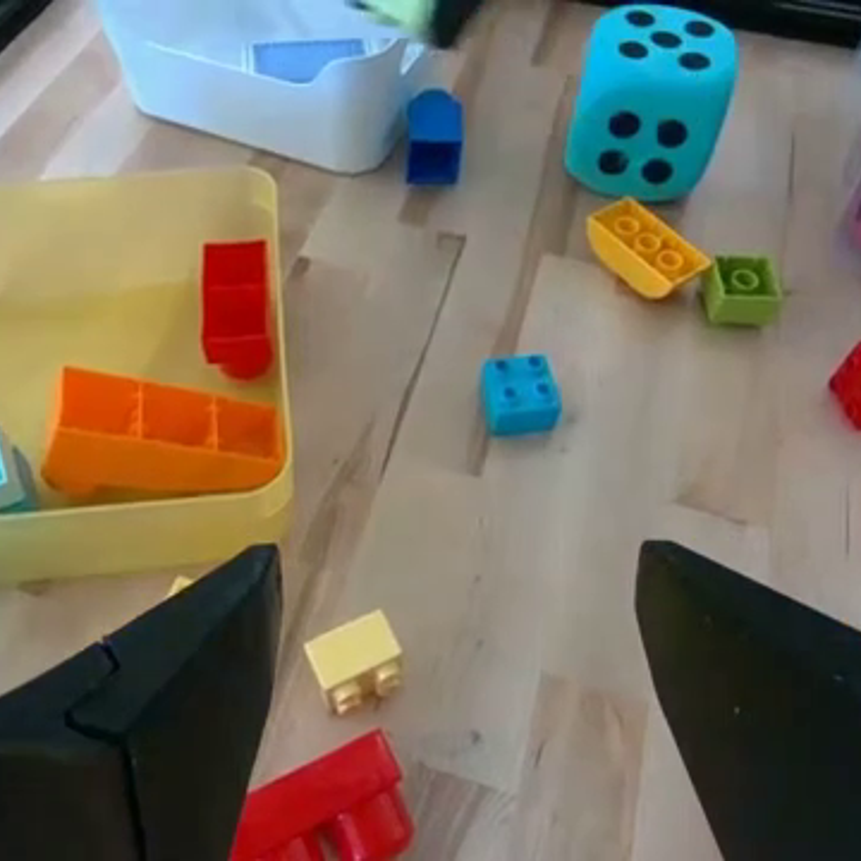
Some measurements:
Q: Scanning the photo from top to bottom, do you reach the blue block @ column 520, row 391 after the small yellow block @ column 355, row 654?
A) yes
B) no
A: B
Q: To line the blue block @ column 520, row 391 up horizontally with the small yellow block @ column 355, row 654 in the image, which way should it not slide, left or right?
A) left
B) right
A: B
